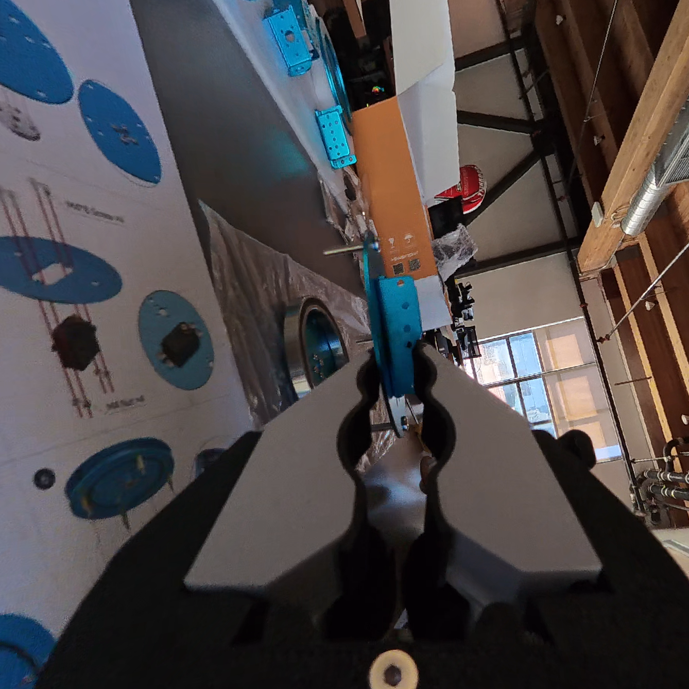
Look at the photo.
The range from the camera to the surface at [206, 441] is 17.4 centimetres.
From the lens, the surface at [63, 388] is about 12.6 centimetres away.
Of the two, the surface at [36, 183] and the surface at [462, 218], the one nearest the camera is the surface at [36, 183].
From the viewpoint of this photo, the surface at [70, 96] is 16.3 centimetres away.
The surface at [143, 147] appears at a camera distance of 19.3 centimetres.
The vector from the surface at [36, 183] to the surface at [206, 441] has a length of 9.7 centimetres.
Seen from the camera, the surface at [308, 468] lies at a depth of 8.4 centimetres.
